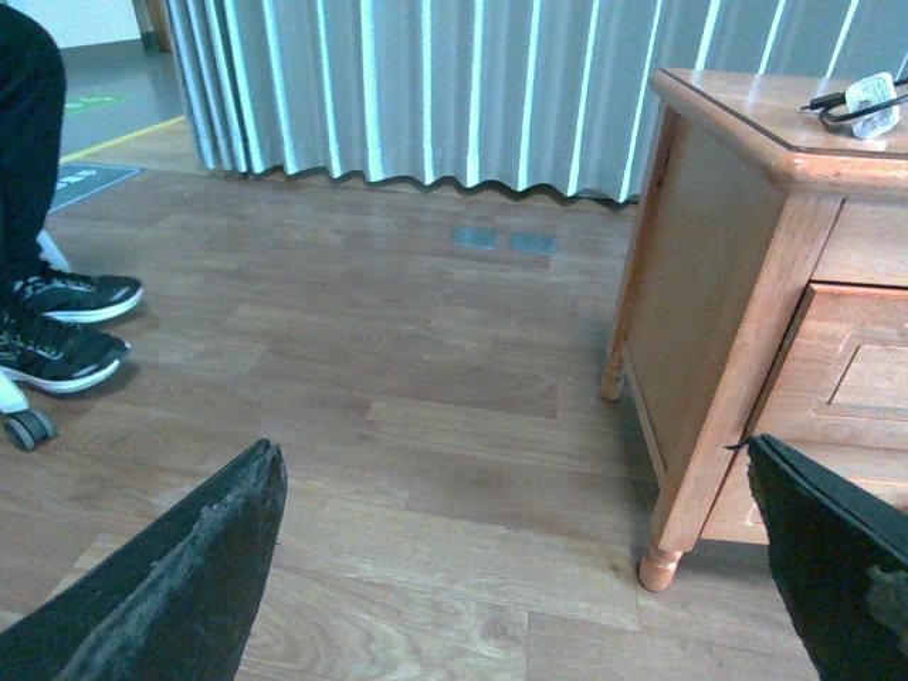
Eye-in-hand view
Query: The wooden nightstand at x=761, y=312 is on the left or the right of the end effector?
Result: right
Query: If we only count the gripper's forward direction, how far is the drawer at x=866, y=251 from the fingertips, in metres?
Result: around 0.303 m
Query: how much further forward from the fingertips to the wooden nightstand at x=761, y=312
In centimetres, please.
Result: around 31.1 cm
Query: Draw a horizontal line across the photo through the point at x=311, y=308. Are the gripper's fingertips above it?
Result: no
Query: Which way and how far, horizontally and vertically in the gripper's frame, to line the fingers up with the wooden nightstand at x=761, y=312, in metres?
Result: right 0.228 m, down 0.127 m
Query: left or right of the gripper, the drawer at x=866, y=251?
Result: right
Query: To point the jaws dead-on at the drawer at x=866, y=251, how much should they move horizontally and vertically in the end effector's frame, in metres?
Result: right 0.286 m, down 0.074 m
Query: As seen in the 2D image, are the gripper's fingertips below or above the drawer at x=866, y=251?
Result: below
